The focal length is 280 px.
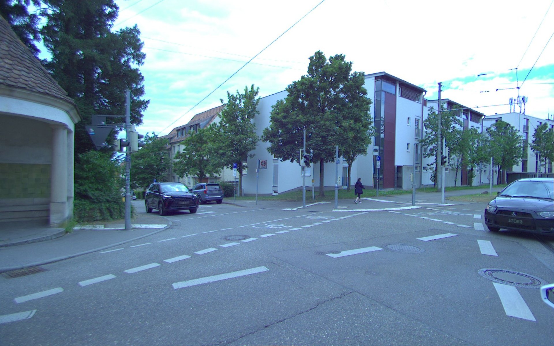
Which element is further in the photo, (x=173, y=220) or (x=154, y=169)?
(x=154, y=169)

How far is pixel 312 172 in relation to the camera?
84.2 feet

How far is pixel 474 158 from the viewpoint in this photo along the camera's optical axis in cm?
3666

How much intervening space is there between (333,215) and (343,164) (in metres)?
17.7

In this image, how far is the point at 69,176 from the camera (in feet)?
30.8

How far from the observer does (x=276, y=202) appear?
18.5 metres

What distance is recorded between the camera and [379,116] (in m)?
27.9

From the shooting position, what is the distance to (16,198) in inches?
108

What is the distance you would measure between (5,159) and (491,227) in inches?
412

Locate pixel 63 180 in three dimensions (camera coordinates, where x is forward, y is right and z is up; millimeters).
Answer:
(7920, -6007, -152)

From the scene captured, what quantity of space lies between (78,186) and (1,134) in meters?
8.70

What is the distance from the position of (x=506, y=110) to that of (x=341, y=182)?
162 ft

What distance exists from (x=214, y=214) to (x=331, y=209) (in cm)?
574

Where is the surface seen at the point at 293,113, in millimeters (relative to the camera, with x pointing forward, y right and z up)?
(18815, 960, 3924)

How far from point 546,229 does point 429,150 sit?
85.0 feet

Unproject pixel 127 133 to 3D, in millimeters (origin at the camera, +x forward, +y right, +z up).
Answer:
(8905, -4765, 1262)

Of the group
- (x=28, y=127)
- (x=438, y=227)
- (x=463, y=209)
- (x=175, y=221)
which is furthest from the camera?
(x=463, y=209)

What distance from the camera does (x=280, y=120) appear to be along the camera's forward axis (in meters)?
18.7

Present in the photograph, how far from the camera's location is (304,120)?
1874 centimetres

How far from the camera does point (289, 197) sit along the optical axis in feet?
68.8

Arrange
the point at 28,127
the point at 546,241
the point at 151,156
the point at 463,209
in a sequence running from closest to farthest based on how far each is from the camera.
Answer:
the point at 28,127 → the point at 546,241 → the point at 463,209 → the point at 151,156

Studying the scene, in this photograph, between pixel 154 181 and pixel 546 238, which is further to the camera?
pixel 154 181

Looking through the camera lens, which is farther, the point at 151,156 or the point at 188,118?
the point at 188,118
